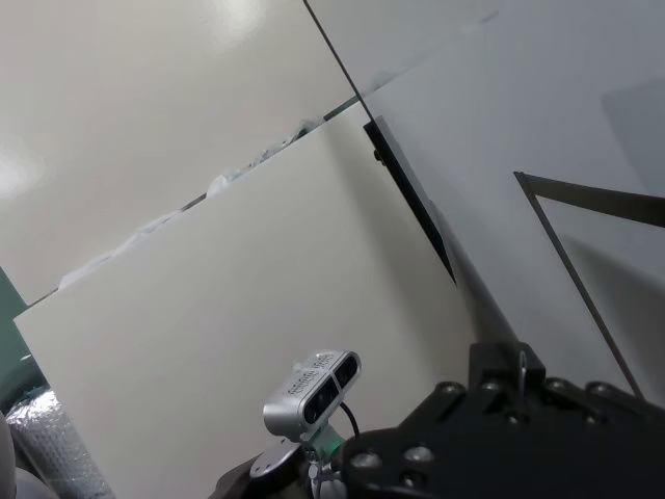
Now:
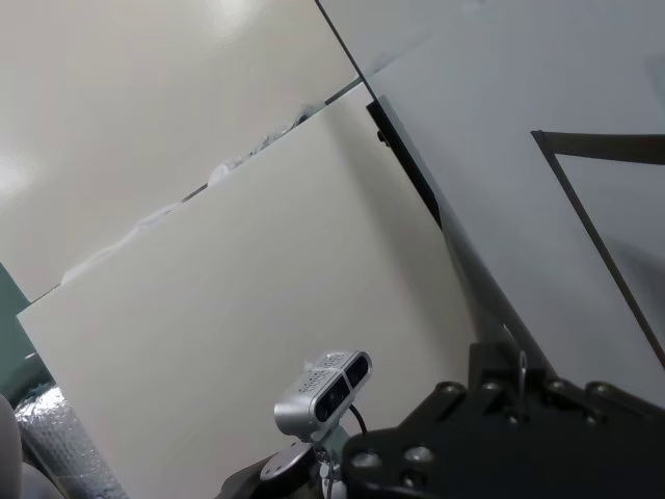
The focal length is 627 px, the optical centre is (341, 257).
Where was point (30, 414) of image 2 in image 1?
[24, 417]
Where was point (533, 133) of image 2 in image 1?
[516, 174]
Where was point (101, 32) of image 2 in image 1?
[106, 42]
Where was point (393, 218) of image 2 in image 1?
[388, 234]
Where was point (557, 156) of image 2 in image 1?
[537, 197]
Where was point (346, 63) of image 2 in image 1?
[344, 82]
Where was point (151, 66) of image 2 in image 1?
[154, 76]
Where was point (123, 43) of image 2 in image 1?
[127, 53]
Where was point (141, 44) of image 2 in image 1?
[145, 54]
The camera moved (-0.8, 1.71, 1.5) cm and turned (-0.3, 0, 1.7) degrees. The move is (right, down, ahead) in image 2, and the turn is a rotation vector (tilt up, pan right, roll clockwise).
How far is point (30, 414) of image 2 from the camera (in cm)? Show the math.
In image 1: (24, 417)
Lens distortion: small
Corrected for the turn = (24, 417) rotated by (0.3, 0, -1.7) degrees = (29, 423)
Disparity in y = 423 - 414 = 9 px, too small to triangulate
Depth by eye ≈ 110.6 cm
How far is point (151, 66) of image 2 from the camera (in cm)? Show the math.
In image 1: (154, 76)
Lens distortion: small
Corrected for the turn = (154, 76) rotated by (0.3, 0, -1.7) degrees = (148, 78)
Disparity in y = 78 - 66 = 12 px
Pixels from centre = 78 - 257 = -179 px
Depth = (focal length * move down - pixels from centre * move ahead) / disparity = (627 * 1.71 - (-179) * 1.5) / 12 = (1072.17 - (-268.5)) / 12 = 1340.67 / 12 = 111.7 cm
